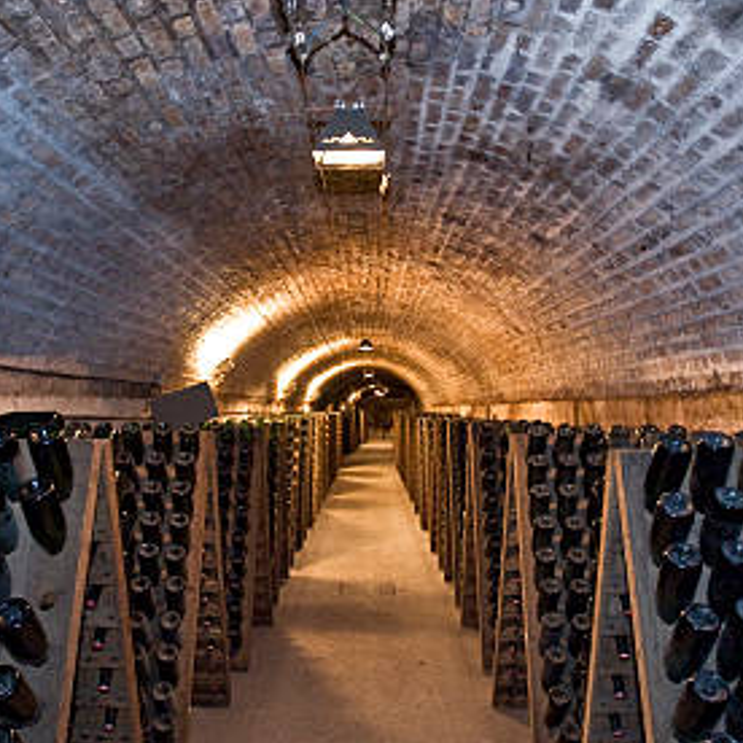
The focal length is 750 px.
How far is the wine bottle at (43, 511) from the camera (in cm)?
204.5
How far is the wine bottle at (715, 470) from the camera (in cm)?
202.3
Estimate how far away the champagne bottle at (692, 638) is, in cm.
182.5
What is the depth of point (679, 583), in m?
1.89
